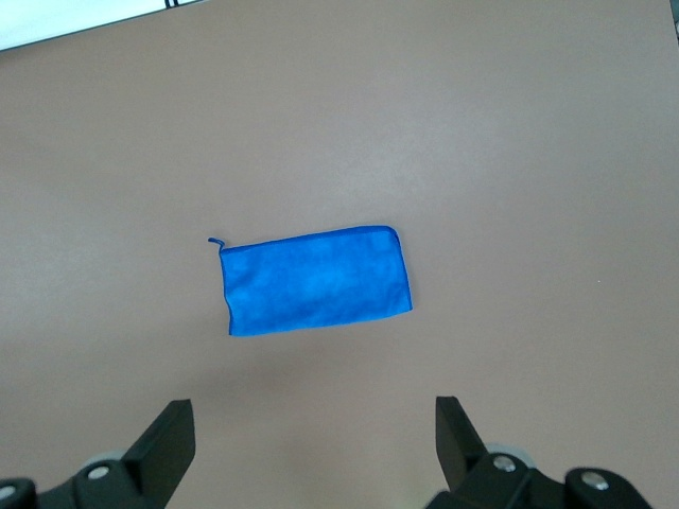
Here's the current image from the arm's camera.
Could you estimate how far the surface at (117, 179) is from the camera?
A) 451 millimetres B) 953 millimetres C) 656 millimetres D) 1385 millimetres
C)
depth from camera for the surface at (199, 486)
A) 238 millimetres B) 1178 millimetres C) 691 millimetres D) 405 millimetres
C)
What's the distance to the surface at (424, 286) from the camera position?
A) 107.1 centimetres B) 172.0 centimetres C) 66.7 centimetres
C)
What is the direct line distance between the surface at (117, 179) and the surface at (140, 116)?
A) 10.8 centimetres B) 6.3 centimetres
A)
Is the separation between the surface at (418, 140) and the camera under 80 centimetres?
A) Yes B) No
A)
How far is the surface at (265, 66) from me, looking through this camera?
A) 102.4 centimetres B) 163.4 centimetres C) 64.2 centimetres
C)
